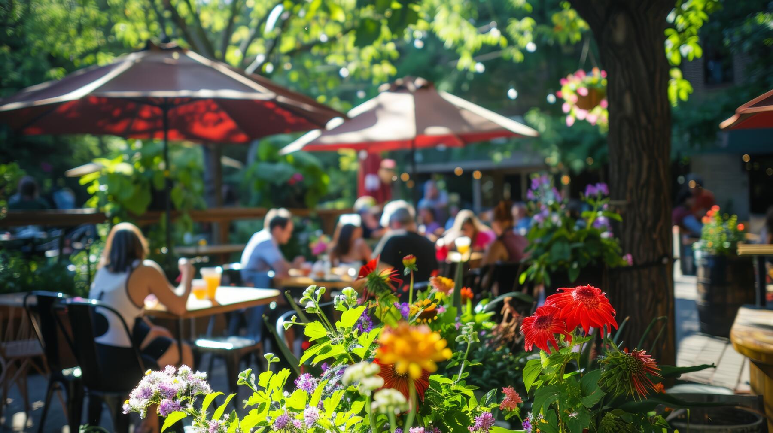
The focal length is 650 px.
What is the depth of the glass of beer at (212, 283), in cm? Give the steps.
Edge pixels: (211, 267), (211, 299)
True size ≈ 21.3 cm
Size in the image = 299 - 267 = 32 px
Distance from the camera = focal length × true size / size in the image = 650 × 21.3 / 32 = 432.7 cm
